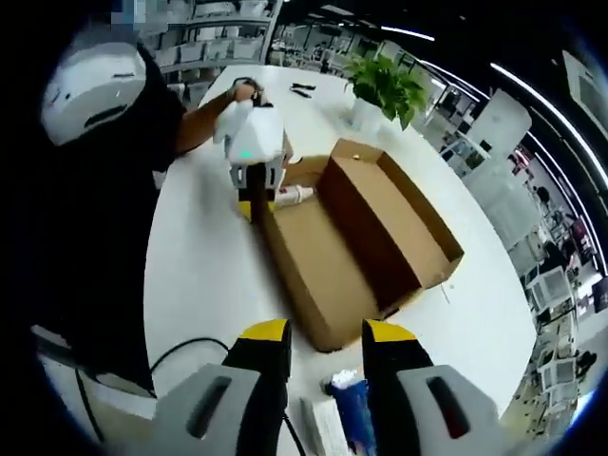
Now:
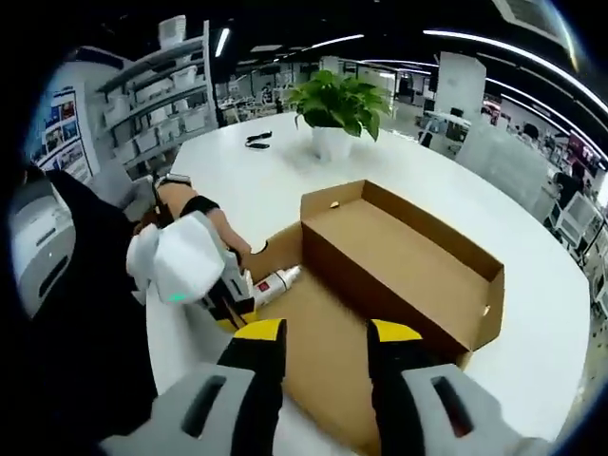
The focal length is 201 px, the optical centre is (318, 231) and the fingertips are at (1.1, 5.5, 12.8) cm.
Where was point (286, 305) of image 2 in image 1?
[294, 215]
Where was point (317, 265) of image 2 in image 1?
[327, 195]
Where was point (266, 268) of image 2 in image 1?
[289, 179]
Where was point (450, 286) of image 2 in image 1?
[420, 244]
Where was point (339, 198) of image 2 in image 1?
[362, 154]
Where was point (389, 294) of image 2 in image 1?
[381, 232]
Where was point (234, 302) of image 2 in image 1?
[263, 188]
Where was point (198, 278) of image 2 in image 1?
[269, 146]
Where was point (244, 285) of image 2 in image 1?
[279, 178]
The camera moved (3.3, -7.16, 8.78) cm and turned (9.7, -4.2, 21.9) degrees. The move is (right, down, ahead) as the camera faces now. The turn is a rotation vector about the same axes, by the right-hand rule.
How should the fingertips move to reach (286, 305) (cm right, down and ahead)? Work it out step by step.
Match in image 1: (294, 215)
Lens distortion: too large to triangulate
Depth ≈ 29.0 cm
Right of the camera ≈ -4.9 cm
Down from the camera ≈ 11.4 cm
From the fingertips = (right, down, depth) - fingertips = (-4.9, 11.4, 29.0) - (1.1, 5.5, 12.8) = (-6.0, 5.9, 16.2) cm
Would the fingertips close on that exact spot? no
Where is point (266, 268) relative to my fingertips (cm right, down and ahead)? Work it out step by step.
Match in image 1: (289, 179)
Lens distortion: too large to triangulate
Depth ≈ 29.0 cm
Right of the camera ≈ -7.8 cm
Down from the camera ≈ 5.5 cm
From the fingertips = (right, down, depth) - fingertips = (-7.8, 5.5, 29.0) - (1.1, 5.5, 12.8) = (-8.9, 0.0, 16.2) cm
Would the fingertips close on that exact spot? no
